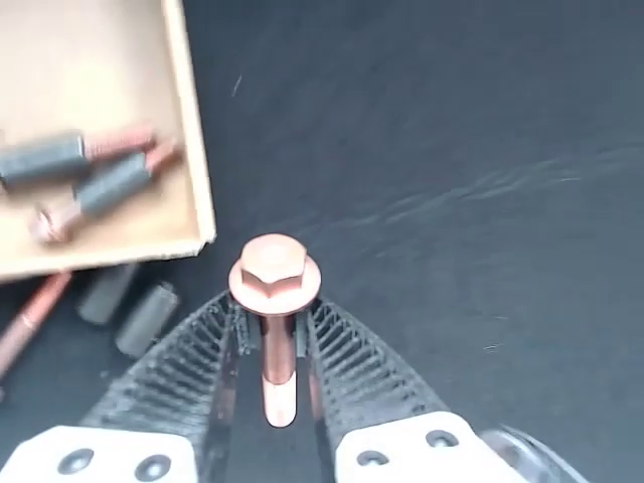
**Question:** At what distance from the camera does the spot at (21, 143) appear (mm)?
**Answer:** 205 mm.

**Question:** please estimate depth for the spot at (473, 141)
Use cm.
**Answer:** Estimated at 26.6 cm.

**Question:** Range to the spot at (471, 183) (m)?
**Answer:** The depth is 0.268 m.

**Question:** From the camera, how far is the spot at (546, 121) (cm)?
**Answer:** Its depth is about 27.6 cm.

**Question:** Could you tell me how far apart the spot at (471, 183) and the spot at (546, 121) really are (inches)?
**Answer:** It's about 2.4 in.

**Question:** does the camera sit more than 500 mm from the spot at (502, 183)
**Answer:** no

